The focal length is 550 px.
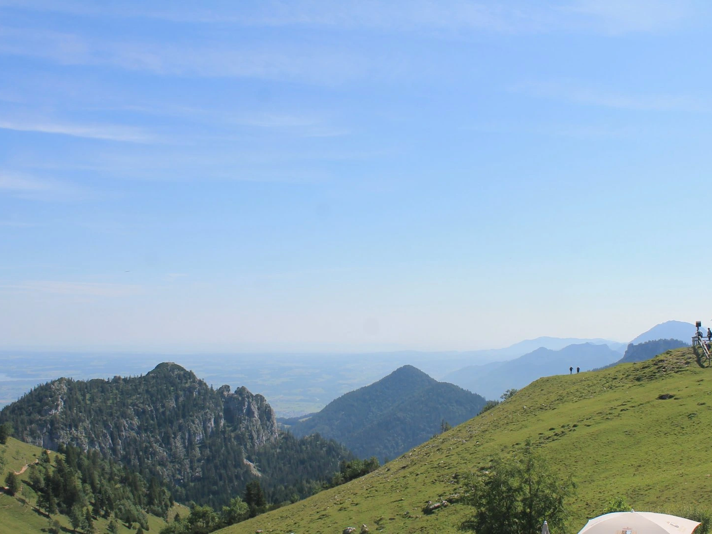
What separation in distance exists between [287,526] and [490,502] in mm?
32037

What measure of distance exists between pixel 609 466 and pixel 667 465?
14.2 ft

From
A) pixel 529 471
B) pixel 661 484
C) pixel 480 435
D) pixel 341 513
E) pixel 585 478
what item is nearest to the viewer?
pixel 529 471

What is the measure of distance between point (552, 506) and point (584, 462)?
63.1ft

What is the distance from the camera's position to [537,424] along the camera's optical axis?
61.3m

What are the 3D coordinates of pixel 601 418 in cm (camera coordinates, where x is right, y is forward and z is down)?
(2462, 5453, 1515)

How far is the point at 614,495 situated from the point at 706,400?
72.2 ft

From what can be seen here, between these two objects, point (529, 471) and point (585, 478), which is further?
point (585, 478)

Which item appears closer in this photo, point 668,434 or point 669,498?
point 669,498

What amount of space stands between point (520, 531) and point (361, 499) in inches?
1199

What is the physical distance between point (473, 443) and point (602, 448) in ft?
63.1

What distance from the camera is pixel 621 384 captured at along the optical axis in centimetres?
6754

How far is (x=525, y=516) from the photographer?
2753 cm

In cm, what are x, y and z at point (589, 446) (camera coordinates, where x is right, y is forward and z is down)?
(2033, 4741, 1562)

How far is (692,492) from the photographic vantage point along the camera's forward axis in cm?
3115

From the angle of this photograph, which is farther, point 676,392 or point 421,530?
point 676,392

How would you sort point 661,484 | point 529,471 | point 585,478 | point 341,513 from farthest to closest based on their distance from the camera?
point 341,513, point 585,478, point 661,484, point 529,471

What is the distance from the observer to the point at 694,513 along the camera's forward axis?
25.8 m

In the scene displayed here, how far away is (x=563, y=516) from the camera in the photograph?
27.7 metres

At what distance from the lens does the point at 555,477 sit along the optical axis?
1105 inches

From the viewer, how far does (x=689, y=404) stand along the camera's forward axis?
5009 cm

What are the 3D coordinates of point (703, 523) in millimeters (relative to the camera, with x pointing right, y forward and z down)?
(15818, 24714, 11655)

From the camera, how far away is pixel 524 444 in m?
53.6
